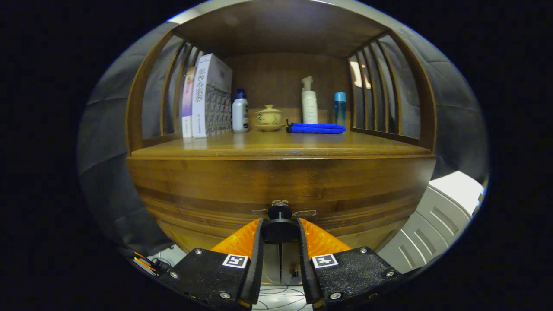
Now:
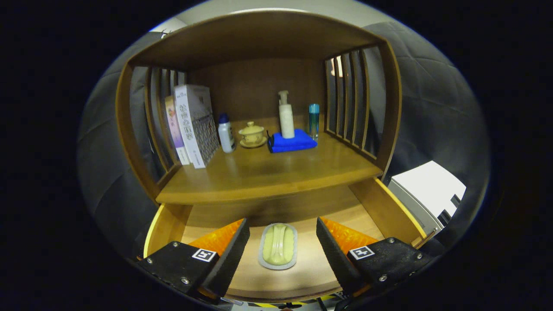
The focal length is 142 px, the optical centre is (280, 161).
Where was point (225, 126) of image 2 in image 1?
[241, 101]
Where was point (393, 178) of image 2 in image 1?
[429, 183]
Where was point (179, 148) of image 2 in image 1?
[185, 118]
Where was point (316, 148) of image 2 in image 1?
[343, 136]
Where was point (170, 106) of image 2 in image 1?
[190, 74]
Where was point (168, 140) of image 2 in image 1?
[177, 109]
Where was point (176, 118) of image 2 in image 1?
[192, 84]
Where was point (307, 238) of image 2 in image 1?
hidden
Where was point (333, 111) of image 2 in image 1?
[359, 105]
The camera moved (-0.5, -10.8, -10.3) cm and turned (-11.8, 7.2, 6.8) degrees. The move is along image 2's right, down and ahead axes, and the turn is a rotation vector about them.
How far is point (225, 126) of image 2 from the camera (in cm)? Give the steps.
Same point in image 1: (241, 101)
Lens distortion: too large to triangulate
Depth by eye ~ 37.0 cm
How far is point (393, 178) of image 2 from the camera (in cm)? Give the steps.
Same point in image 1: (429, 183)
Lens distortion: too large to triangulate
Depth by eye ~ 41.3 cm
